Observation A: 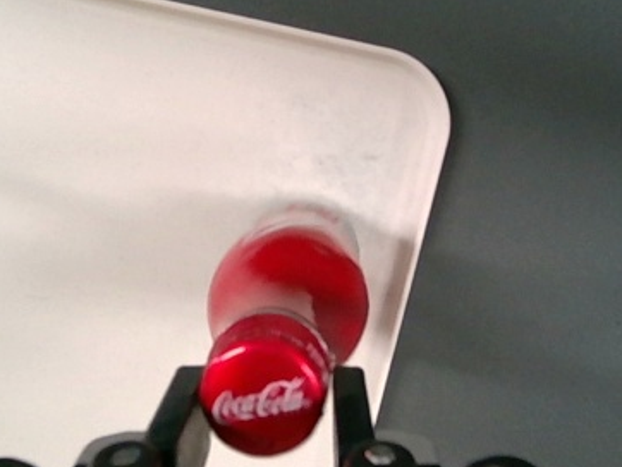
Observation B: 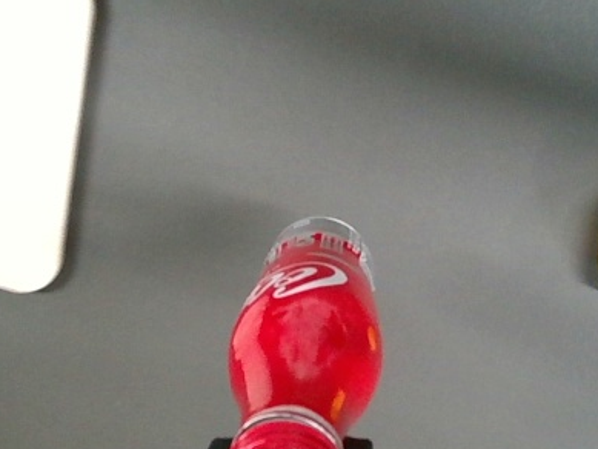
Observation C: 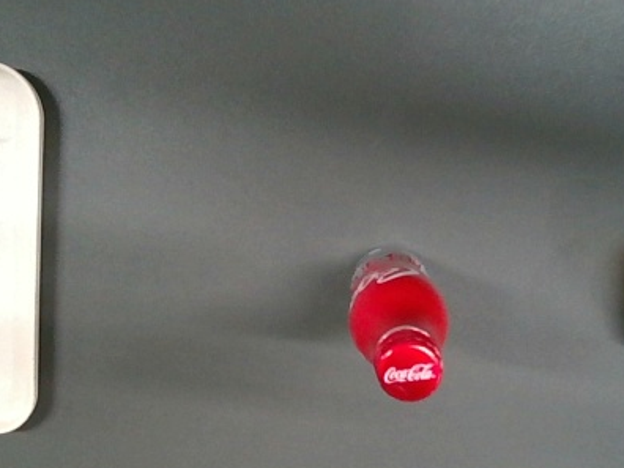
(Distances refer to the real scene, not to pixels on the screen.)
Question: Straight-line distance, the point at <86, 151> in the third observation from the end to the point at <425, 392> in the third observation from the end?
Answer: It comes to 20.6 centimeters.

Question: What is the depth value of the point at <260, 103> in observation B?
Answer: Looks like 46.0 centimeters.

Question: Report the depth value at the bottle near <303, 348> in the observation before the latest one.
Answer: Depth: 16.0 centimeters.

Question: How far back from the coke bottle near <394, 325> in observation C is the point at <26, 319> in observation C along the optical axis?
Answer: Roughly 17.9 centimeters.

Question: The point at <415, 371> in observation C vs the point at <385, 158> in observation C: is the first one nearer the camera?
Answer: Yes

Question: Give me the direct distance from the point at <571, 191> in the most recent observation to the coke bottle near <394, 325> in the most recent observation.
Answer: Just about 21.2 centimeters.

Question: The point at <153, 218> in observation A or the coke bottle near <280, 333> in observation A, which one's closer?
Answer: The nearer one is the coke bottle near <280, 333> in observation A.

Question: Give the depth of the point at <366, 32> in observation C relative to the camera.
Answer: 40.6 centimeters from the camera.

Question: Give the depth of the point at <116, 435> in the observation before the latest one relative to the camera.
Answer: It's 53.2 centimeters away.

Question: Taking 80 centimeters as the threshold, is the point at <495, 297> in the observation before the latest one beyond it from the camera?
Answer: No

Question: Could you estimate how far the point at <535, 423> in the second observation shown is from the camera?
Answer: It's roughly 48.7 centimeters from the lens.

